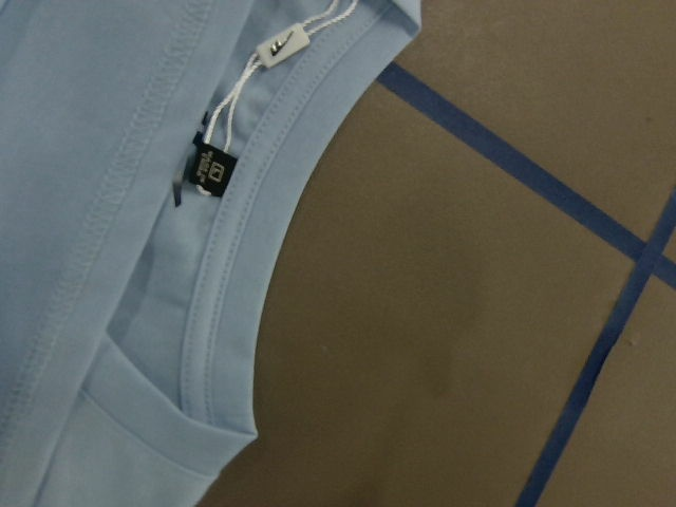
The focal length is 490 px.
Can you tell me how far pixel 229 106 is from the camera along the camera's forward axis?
0.167 m

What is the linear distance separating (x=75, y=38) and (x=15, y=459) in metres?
0.136

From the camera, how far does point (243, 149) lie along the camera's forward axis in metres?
0.170

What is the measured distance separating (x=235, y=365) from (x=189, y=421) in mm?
24

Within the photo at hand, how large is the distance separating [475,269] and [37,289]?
158 millimetres

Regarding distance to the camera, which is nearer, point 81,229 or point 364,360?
point 81,229

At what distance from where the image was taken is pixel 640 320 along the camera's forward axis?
0.730 feet

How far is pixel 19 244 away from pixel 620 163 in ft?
0.770

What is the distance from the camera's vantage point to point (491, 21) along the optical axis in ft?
0.633

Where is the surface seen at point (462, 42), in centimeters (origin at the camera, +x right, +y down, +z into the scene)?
(4.8, -8.2, 19.0)

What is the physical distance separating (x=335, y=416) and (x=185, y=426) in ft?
0.180

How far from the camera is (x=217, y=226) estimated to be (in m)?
0.170

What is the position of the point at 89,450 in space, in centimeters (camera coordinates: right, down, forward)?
(-8.4, 6.6, 16.3)

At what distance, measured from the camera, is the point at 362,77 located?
17.9cm

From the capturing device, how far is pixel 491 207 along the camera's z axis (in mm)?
199

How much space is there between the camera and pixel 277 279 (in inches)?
7.01

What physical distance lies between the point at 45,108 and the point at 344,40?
102 millimetres

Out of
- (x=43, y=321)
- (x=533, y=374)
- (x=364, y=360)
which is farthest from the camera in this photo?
(x=533, y=374)

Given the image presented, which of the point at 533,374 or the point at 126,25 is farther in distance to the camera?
the point at 533,374

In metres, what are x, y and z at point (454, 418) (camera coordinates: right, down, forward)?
(0.047, 0.069, 0.201)

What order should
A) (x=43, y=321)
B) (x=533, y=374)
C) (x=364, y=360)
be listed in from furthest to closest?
(x=533, y=374)
(x=364, y=360)
(x=43, y=321)

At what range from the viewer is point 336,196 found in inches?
7.16

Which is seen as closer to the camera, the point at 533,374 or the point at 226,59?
the point at 226,59
